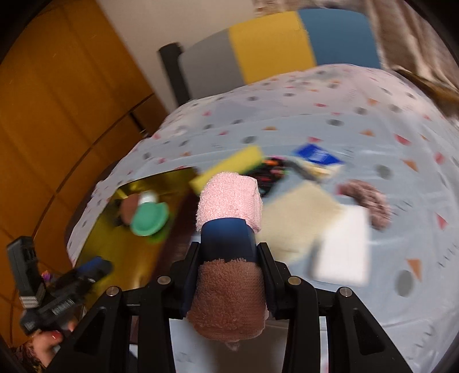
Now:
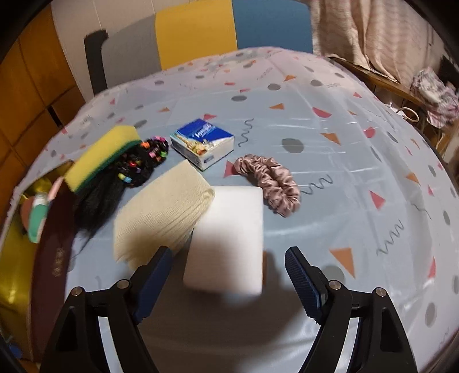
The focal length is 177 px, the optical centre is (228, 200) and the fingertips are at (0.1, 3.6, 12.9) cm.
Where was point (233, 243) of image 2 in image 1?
[351, 248]
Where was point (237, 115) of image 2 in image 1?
[337, 139]
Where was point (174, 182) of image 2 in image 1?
[306, 199]
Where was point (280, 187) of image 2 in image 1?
[379, 209]
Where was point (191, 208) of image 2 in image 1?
[323, 220]
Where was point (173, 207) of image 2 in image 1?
[309, 218]
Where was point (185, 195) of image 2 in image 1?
[318, 209]
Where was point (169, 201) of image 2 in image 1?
[304, 213]
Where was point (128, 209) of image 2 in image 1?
[265, 216]
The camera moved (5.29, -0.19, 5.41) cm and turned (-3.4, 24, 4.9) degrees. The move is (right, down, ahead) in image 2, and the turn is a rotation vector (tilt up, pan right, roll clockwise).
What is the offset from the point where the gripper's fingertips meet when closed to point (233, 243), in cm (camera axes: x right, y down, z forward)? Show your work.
Same point in image 1: (351, 248)
Lens distortion: too large to triangulate
Estimated depth ≈ 13.1 cm
Right of the camera = (x - centre x) · depth / focal length = (233 - 228) · 13.1 / 177 = 0.4 cm
Down from the camera = (y - centre y) · depth / focal length = (243 - 200) · 13.1 / 177 = 3.2 cm
Offset = (right, down, depth) - fingertips = (0.4, 3.2, 13.1) - (0.1, 3.6, 12.9) = (0.3, -0.4, 0.2) cm
Between the fingers? yes
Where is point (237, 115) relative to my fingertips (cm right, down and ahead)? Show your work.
Same point in image 1: (337, 139)
Lens distortion: too large to triangulate
Estimated depth ≈ 26.9 cm
Right of the camera ≈ 1.6 cm
Down from the camera ≈ -14.1 cm
Offset = (right, down, depth) - fingertips = (1.6, -14.1, 26.9) - (0.1, 3.6, 12.9) = (1.5, -17.7, 14.0) cm
Between the fingers? no
